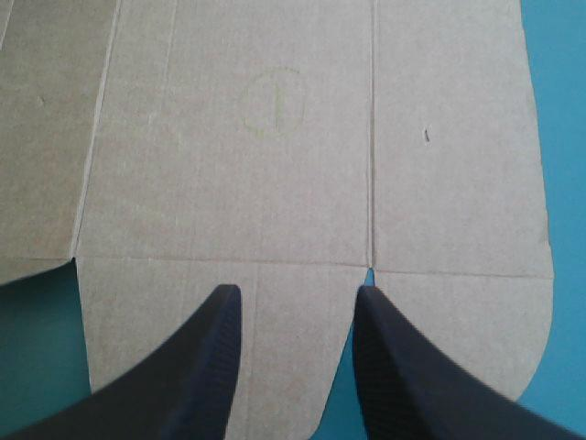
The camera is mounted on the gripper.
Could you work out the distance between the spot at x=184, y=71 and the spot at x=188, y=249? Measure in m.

I'd say 0.125 m.

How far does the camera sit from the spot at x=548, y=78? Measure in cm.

I'd estimate 29.0 cm.

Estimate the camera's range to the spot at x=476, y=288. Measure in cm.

25.5 cm, roughly.

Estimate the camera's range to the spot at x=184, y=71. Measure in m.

0.313 m.

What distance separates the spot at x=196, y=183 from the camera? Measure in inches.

Approximately 11.3 in.

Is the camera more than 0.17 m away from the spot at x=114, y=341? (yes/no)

Yes

